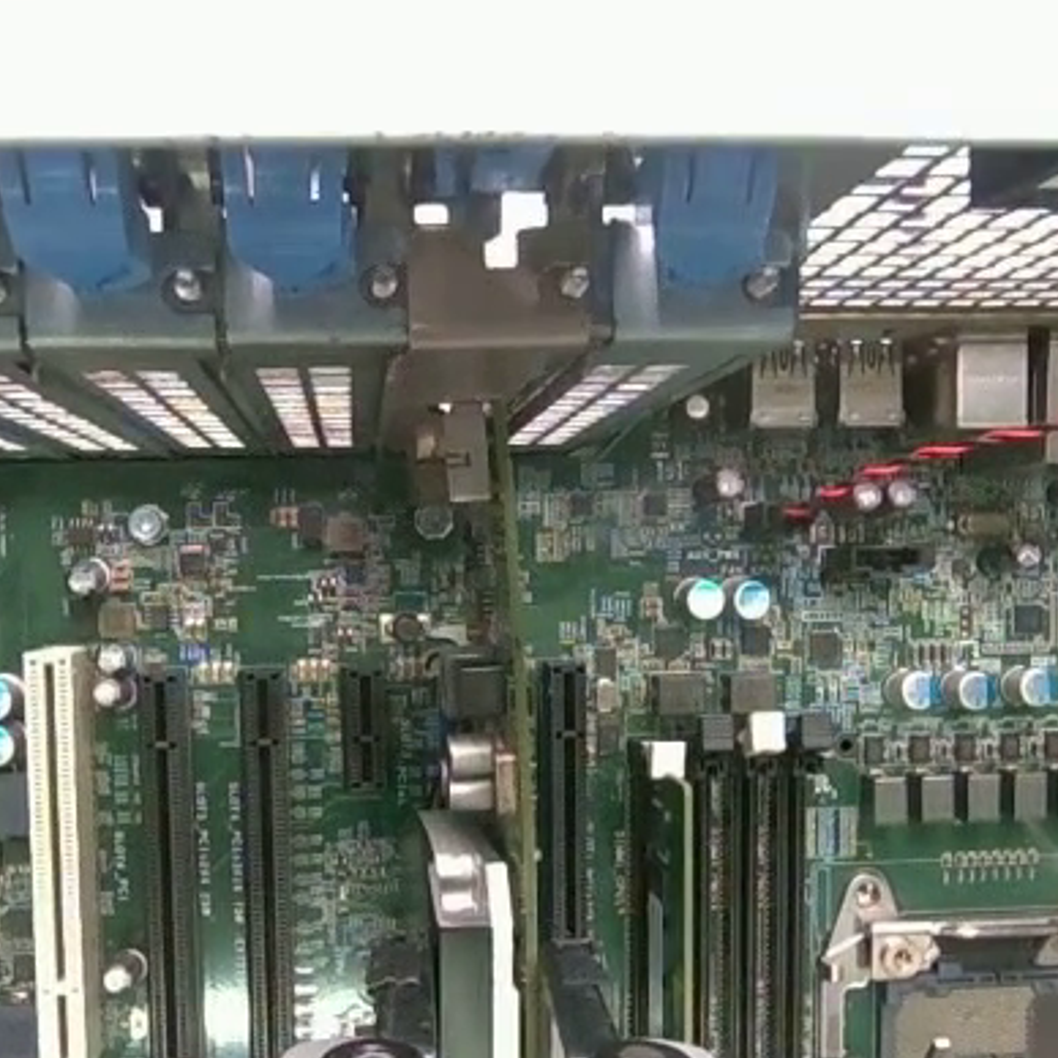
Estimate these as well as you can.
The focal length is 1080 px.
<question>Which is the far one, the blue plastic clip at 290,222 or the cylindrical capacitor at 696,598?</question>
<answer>The cylindrical capacitor</answer>
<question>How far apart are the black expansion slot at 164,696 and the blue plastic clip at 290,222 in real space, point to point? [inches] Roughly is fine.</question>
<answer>5 in</answer>
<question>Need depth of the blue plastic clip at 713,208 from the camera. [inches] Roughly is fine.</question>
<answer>4 in</answer>
